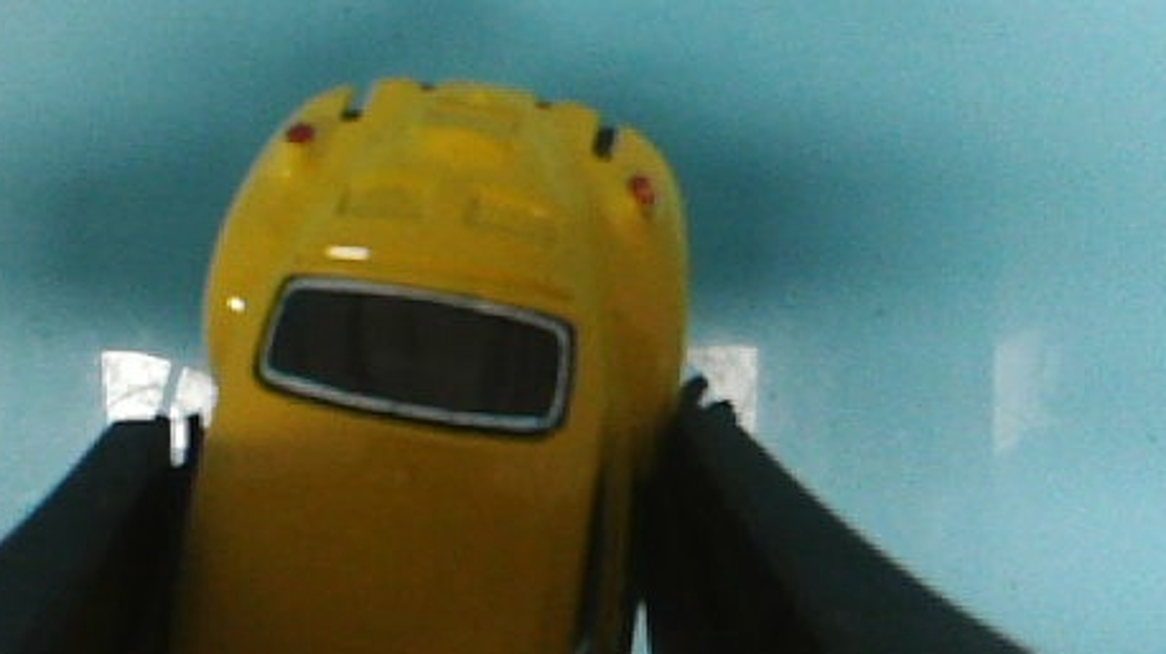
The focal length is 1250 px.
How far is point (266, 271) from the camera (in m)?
0.12
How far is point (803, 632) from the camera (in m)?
0.08
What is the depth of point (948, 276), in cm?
17.6
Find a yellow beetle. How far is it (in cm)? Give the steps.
Position in the image: (444, 301)
Edges: (200, 468), (629, 508)
Apparent size = √((629 − 200)² + (508 − 468)²) = 431 px
Actual size ≈ 3.9 cm
Depth = focal length × actual size ÷ apparent size = 1250 × 3.9 ÷ 431 = 11.3 cm
